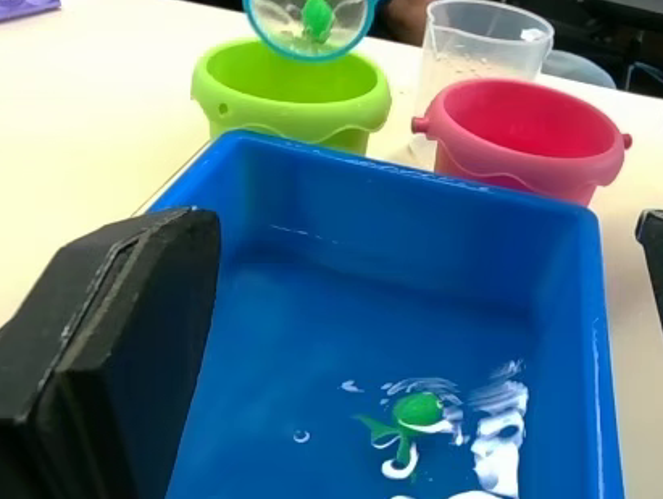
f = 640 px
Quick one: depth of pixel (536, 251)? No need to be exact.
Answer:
0.31 m
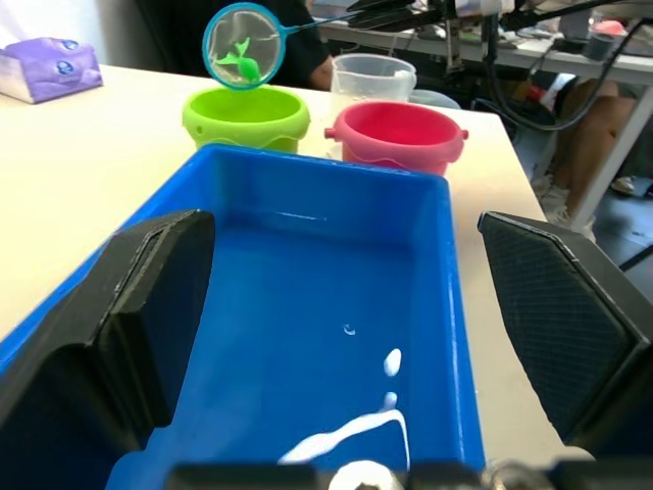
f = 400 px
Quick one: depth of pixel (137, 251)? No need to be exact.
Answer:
0.07 m
